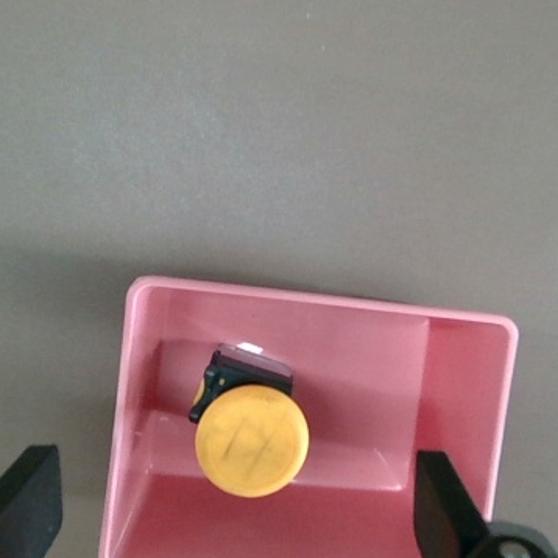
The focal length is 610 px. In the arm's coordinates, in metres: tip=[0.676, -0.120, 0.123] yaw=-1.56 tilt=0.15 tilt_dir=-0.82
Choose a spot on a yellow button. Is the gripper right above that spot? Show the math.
Yellow button: pixel (253, 437)
Spot straight below the gripper: (236, 422)
Error right in the image ≈ 0.005 m
Error up in the image ≈ -0.006 m
Image right, in the arm's axes = (cos(yaw), sin(yaw)) = (cos(-1.56), sin(-1.56)) = (0.011, -1.000)
Image up, in the arm's axes = (-sin(yaw), cos(yaw)) = (1.000, 0.011)
Move = error right × image right + error up × image up = 0.005 × (0.011, -1.000) + (-0.006) × (1.000, 0.011) = (-0.006, -0.005) m
New position = tip + move = (0.676, -0.120) + (-0.006, -0.005) = (0.670, -0.125) m
Distance to move = √((-0.006)² + (-0.005)²) = 0.008 m
Lined up (within 0.02 m)? 0.008 < 0.02, so yes
